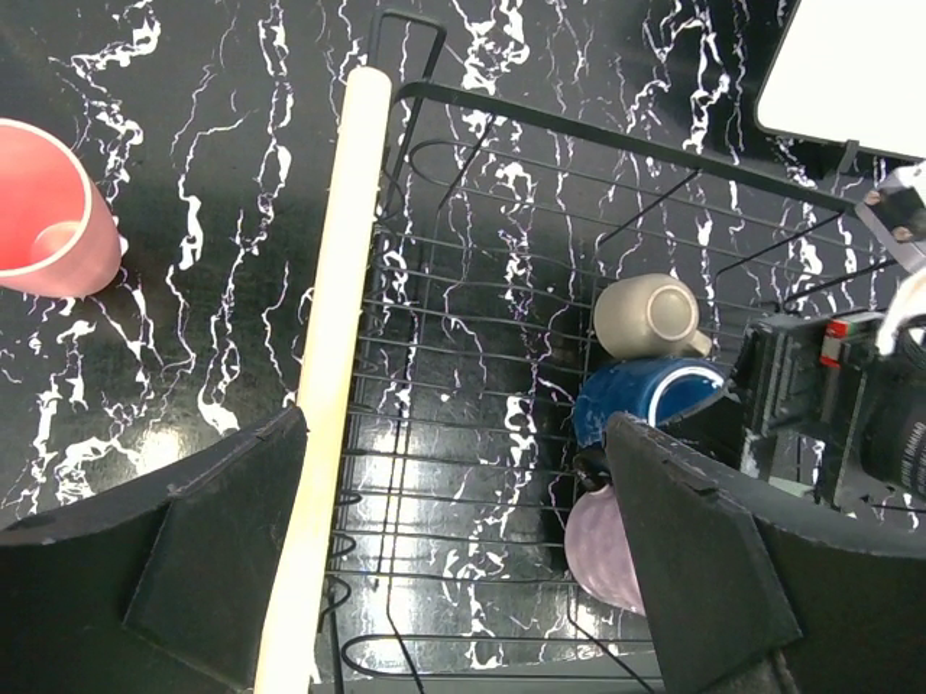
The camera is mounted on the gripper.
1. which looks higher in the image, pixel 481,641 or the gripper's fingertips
The gripper's fingertips
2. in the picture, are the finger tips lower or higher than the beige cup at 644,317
Lower
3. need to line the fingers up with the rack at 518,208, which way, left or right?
right
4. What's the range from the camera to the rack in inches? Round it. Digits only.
18
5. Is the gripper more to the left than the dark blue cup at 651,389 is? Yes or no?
Yes
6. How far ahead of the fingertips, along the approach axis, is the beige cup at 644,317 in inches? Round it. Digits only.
8
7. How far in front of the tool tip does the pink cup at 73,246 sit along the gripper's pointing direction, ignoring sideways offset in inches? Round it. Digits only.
5
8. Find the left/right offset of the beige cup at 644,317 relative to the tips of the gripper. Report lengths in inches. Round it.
right: 5
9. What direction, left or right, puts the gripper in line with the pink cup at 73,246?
left
